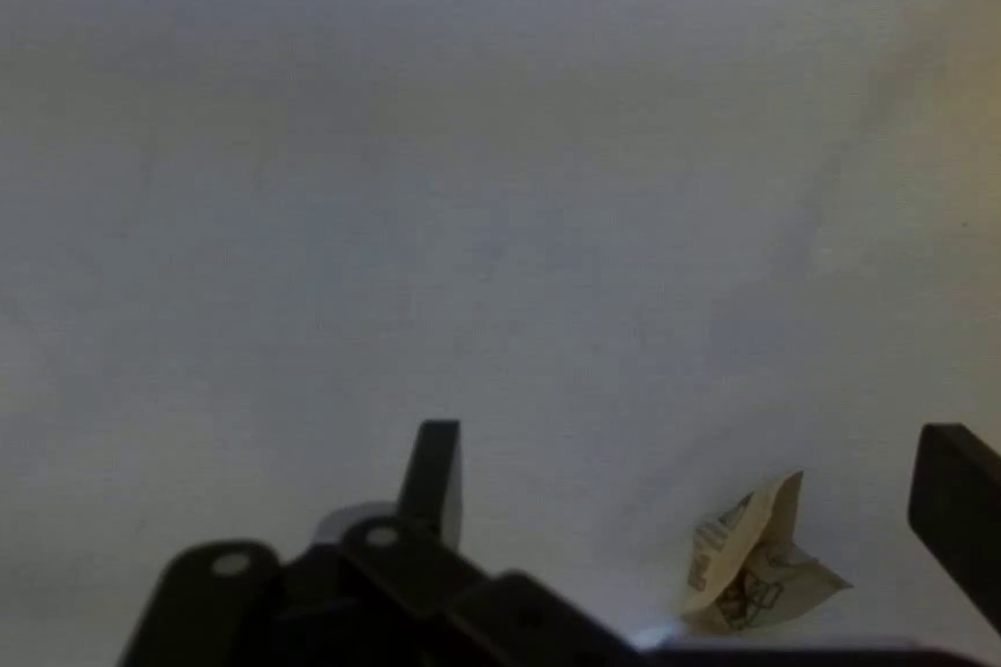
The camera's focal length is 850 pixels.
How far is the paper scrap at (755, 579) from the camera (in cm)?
21.4
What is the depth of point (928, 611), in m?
0.26
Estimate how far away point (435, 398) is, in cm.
20.3
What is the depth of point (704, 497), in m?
0.23
